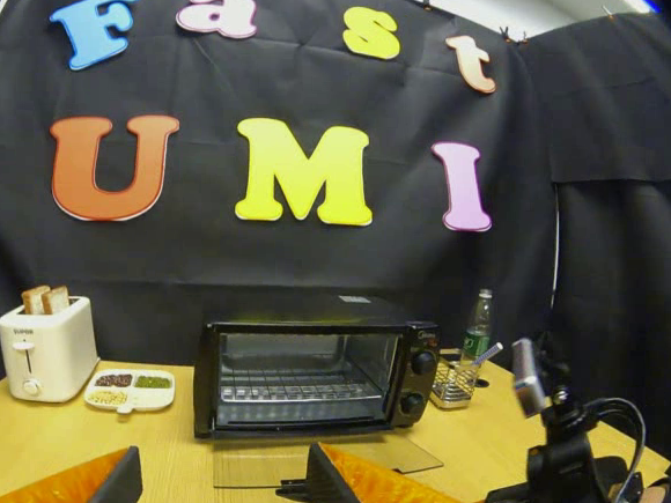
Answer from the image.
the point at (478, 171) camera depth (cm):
99.1
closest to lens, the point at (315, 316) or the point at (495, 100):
point at (315, 316)
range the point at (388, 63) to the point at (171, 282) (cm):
94.0
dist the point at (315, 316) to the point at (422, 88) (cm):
88.7
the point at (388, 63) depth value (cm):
98.7
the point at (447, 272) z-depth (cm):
94.4
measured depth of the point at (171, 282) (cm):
73.3
